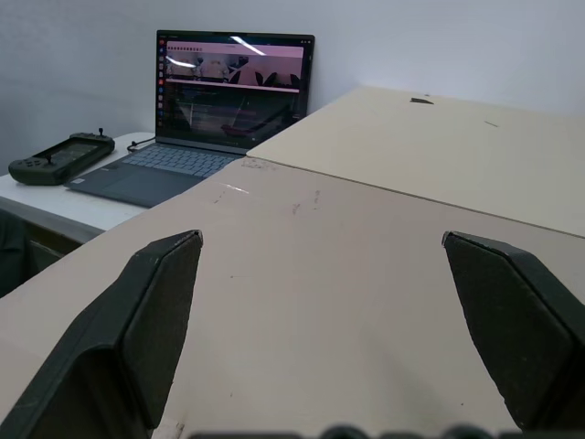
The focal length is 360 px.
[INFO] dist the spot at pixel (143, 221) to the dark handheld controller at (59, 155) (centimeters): 52.8
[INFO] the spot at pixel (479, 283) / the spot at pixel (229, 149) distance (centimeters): 72.3
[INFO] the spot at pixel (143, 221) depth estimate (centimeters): 25.5
